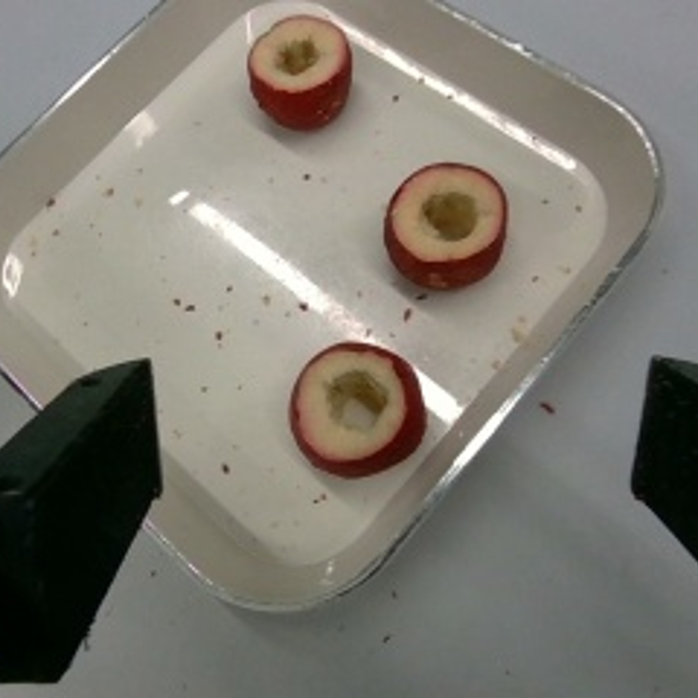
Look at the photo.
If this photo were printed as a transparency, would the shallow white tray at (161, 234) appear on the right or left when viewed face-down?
right
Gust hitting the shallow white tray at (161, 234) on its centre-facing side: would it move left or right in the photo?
left
